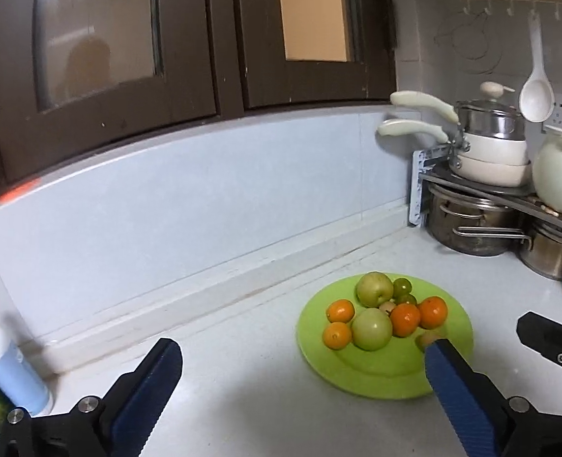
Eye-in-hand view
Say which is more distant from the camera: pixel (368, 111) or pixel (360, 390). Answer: pixel (368, 111)
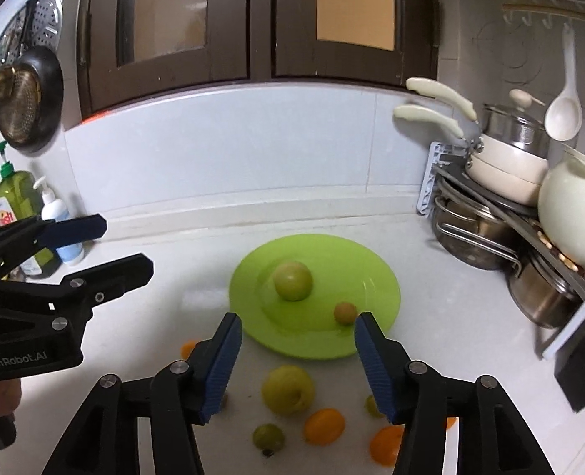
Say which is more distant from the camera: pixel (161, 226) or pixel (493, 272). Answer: pixel (161, 226)
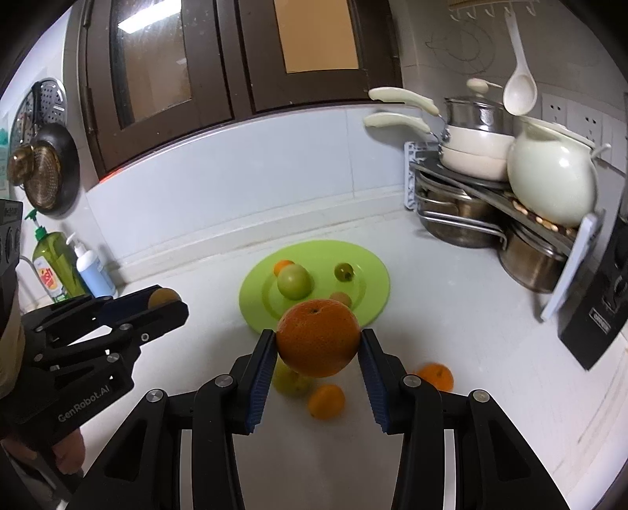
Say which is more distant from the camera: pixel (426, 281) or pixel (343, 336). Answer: pixel (426, 281)
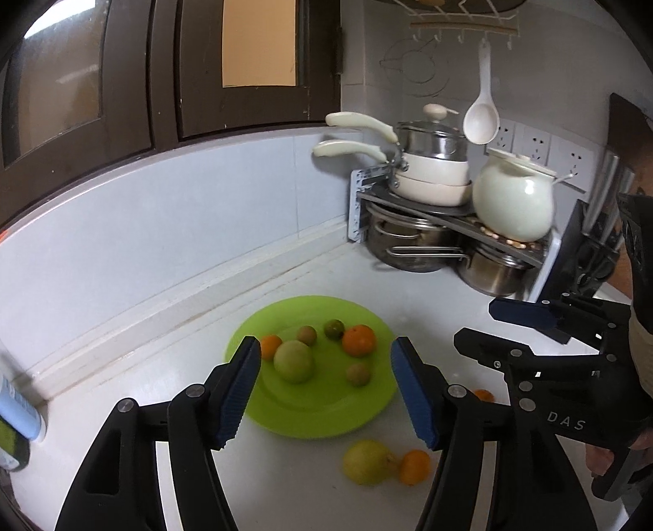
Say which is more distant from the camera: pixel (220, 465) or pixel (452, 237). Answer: pixel (452, 237)
